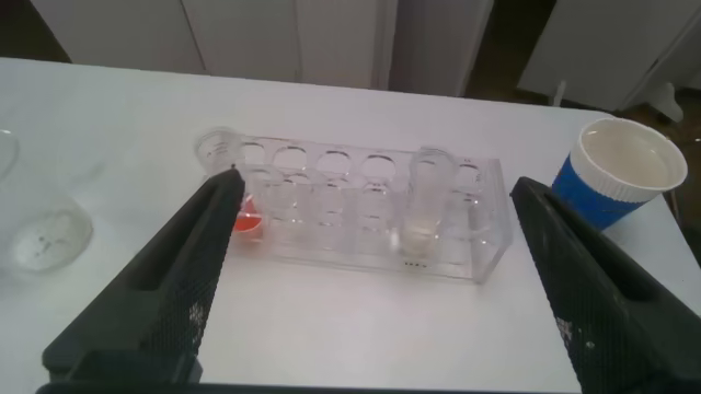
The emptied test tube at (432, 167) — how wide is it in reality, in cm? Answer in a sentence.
It measures about 2.6 cm.
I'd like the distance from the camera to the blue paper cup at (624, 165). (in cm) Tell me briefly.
28.3 cm.
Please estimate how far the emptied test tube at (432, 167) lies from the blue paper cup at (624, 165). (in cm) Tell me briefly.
Approximately 17.8 cm.
